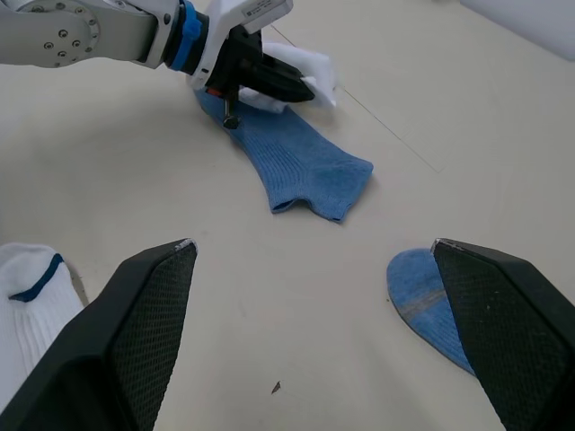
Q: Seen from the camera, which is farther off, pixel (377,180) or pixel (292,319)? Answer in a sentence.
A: As for pixel (377,180) and pixel (292,319), the farther away is pixel (377,180).
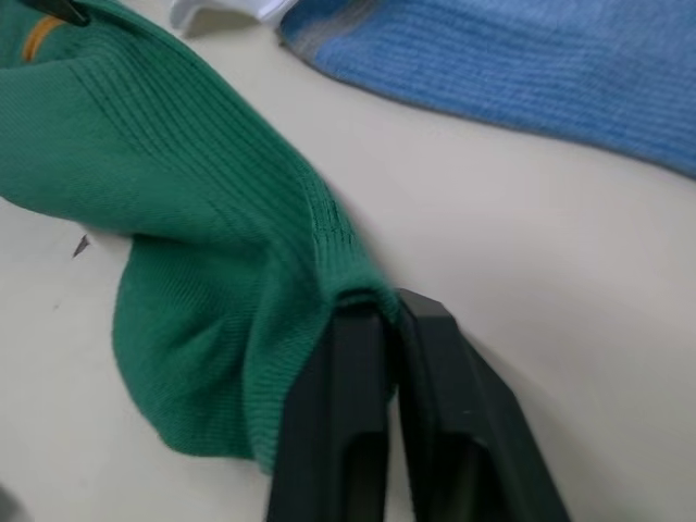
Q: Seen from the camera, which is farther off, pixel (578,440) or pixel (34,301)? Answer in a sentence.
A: As for pixel (578,440) and pixel (34,301), the farther away is pixel (34,301).
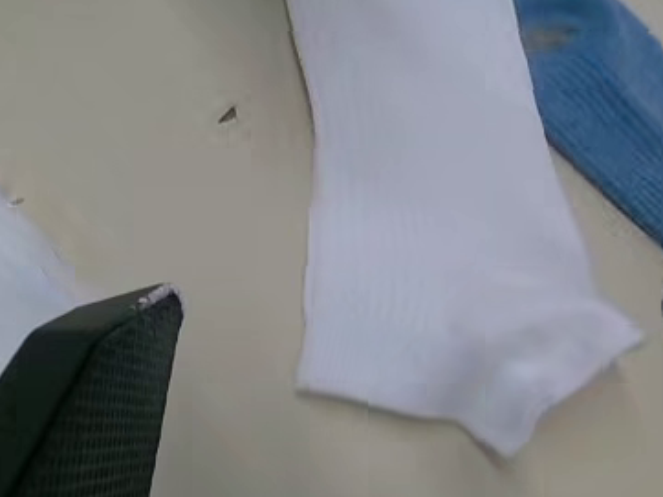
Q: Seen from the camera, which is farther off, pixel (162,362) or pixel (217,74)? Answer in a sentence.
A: As for pixel (162,362) and pixel (217,74), the farther away is pixel (217,74).
